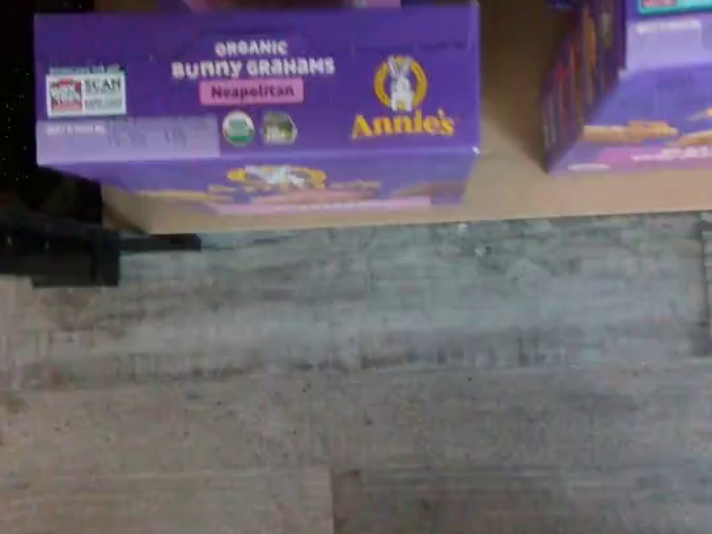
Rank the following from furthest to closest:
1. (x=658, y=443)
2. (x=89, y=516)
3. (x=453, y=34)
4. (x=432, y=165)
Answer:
(x=89, y=516)
(x=658, y=443)
(x=432, y=165)
(x=453, y=34)

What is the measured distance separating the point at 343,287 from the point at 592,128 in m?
0.238

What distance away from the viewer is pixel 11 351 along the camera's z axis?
0.536 meters

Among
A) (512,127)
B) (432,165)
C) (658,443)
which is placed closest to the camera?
(432,165)

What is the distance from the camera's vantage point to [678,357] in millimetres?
480

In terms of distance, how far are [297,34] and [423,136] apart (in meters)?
0.049

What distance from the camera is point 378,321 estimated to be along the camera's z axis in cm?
50.6

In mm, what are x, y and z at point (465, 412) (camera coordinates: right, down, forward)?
(69, 92, 495)

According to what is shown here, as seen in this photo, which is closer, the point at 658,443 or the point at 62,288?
the point at 658,443

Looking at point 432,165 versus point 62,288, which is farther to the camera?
point 62,288

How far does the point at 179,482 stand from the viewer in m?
0.517

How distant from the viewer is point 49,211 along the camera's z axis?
41.2 cm

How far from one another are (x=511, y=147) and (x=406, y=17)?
0.204 m

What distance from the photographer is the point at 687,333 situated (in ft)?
1.577

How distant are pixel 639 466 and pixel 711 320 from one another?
0.100 metres

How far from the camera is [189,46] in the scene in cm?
24.4

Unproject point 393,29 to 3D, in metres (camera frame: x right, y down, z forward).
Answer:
(0.011, -0.072, 0.239)

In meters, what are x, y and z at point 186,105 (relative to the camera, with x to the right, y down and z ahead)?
(-0.052, -0.049, 0.244)

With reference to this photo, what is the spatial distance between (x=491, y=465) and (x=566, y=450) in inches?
1.85

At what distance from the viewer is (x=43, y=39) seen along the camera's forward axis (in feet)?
0.818

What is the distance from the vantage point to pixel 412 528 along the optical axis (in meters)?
0.495

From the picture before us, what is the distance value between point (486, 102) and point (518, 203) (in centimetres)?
5.8
